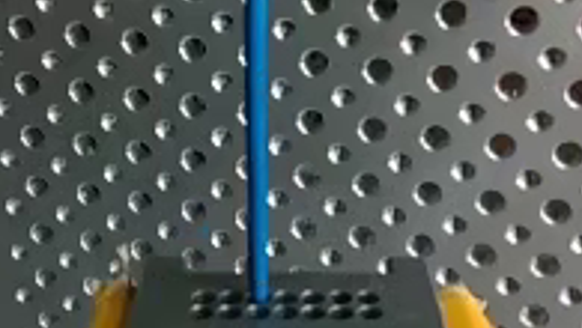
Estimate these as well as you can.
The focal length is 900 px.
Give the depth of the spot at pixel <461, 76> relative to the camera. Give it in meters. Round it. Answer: 0.27 meters
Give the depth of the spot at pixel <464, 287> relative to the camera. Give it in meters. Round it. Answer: 0.31 meters
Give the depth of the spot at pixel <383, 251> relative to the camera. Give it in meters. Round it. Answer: 0.31 meters
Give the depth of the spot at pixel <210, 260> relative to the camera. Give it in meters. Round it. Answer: 0.32 meters
